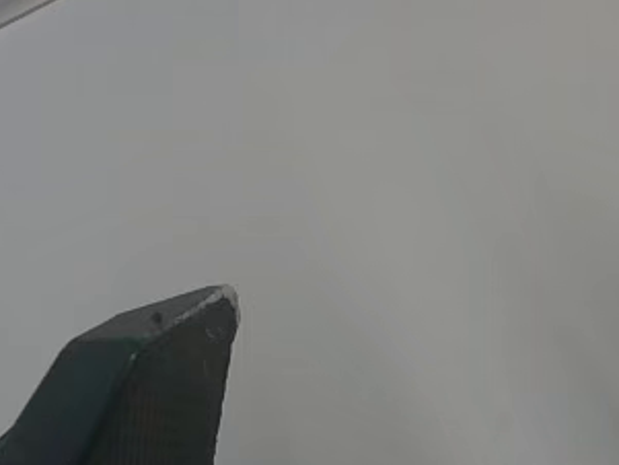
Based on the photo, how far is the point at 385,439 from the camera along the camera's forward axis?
0.589 ft

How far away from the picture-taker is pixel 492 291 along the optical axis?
19.2cm

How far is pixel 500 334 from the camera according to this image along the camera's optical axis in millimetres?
185

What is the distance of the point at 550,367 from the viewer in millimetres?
176

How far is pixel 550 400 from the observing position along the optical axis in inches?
6.76

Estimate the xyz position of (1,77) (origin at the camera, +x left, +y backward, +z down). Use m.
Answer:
(0.116, -0.329, -0.059)

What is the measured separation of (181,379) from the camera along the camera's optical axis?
8.3 cm

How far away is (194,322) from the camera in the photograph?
8.9 centimetres

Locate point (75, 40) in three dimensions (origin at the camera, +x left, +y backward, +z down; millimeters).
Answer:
(88, -324, -73)

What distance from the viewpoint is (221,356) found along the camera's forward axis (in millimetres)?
95

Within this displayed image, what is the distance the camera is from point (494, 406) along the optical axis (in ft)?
0.58

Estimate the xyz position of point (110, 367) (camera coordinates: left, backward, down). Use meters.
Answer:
(0.017, -0.073, 0.012)
